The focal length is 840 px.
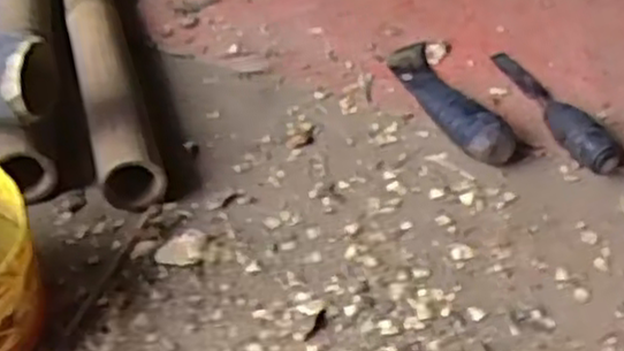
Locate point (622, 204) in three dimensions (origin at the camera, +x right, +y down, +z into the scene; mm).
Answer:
(259, 24, 687)

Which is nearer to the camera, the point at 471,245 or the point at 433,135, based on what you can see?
the point at 471,245

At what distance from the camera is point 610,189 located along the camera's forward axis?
698 millimetres

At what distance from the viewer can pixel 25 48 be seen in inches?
25.25

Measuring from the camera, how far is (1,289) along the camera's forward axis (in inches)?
21.30

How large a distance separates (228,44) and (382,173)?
0.24 m

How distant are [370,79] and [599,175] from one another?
0.23m

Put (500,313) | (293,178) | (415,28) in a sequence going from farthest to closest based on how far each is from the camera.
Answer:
(415,28)
(293,178)
(500,313)

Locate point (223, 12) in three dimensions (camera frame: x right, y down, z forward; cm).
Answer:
(-9.6, -17.9, 91.0)

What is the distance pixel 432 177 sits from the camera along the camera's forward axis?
716 millimetres

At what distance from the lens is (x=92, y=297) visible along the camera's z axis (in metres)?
0.64

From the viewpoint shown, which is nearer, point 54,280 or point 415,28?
point 54,280

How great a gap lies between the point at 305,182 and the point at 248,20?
25.2cm

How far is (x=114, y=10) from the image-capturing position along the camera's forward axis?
86.6 centimetres

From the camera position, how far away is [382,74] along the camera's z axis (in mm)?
811

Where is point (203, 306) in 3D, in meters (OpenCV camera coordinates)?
(-0.078, 0.094, 0.628)

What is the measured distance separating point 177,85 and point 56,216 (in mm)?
187

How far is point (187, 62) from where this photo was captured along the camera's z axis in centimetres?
85.3

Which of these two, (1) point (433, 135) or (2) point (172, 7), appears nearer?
(1) point (433, 135)

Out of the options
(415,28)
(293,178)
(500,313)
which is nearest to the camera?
(500,313)

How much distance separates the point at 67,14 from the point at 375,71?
0.32m

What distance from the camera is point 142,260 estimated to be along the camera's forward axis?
0.66 m

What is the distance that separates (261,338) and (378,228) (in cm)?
13.5
